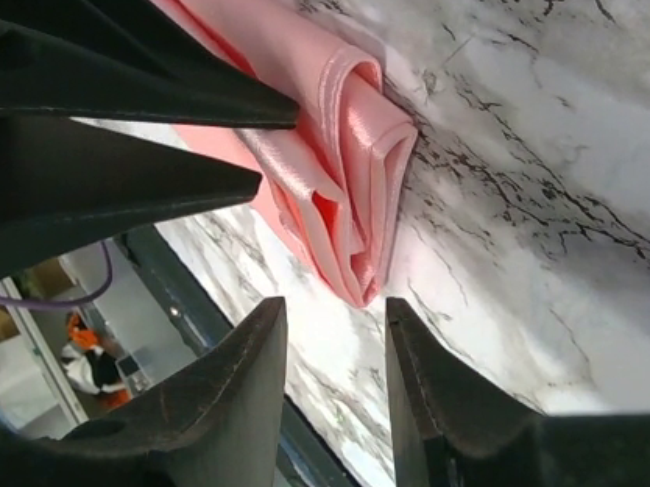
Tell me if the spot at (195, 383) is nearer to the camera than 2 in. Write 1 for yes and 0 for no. 0
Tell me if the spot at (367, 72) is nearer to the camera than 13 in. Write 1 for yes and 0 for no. 1
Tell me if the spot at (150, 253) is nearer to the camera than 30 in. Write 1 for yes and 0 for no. 1
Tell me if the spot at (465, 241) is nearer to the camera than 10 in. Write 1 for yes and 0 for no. 1
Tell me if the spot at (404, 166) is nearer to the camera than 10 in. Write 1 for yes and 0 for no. 1
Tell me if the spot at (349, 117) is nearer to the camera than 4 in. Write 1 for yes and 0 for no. 0
